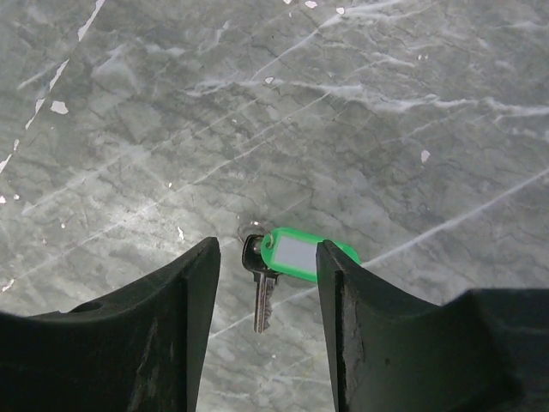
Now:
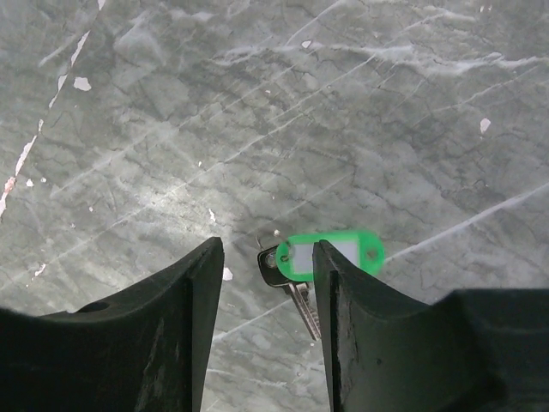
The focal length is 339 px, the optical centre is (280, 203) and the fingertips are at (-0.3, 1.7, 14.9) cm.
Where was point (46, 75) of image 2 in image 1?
[24, 98]
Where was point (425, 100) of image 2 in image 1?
[374, 133]
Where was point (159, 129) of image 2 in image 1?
[132, 151]
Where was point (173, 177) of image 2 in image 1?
[144, 196]
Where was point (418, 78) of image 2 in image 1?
[367, 113]
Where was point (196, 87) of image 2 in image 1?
[167, 114]
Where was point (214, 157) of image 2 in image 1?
[184, 179]
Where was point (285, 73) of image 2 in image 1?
[250, 105]
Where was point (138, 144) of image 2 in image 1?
[112, 165]
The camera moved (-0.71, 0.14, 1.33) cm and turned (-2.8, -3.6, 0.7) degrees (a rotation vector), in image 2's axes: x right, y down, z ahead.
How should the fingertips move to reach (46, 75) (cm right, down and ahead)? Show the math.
In image 1: (24, 98)
Lens distortion: small
With the camera's turn undone = (24, 98) rotated by (2.8, 3.6, -0.7) degrees = (51, 88)
Disparity in y = 88 - 75 = 13 px
Pixels from centre = 88 - 203 = -115 px
Depth = (focal length * move down - pixels from centre * move ahead) / disparity = (339 * 0.14 - (-115) * 1.33) / 13 = (47.46 - (-152.95)) / 13 = 200.41 / 13 = 15.4 cm
Right of the camera: about -10.8 cm
Down from the camera: about -5.9 cm
Offset = (right, down, depth) - fingertips = (-10.8, -5.9, 15.4) - (-0.3, 1.7, 14.9) = (-10.5, -7.6, 0.5) cm
Would the fingertips close on that exact spot? no
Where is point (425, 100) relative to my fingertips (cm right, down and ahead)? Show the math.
In image 1: (374, 133)
Lens distortion: small, but there's too little parallax to triangulate reliably
Depth by eye: about 13.6 cm
Right of the camera = (x - centre x) * depth / focal length = (425 - 280) * 13.6 / 339 = 5.8 cm
Down from the camera = (y - centre y) * depth / focal length = (100 - 203) * 13.6 / 339 = -4.1 cm
Offset = (right, down, depth) - fingertips = (5.8, -4.1, 13.6) - (-0.3, 1.7, 14.9) = (6.1, -5.8, -1.3) cm
Would the fingertips close on that exact spot? no
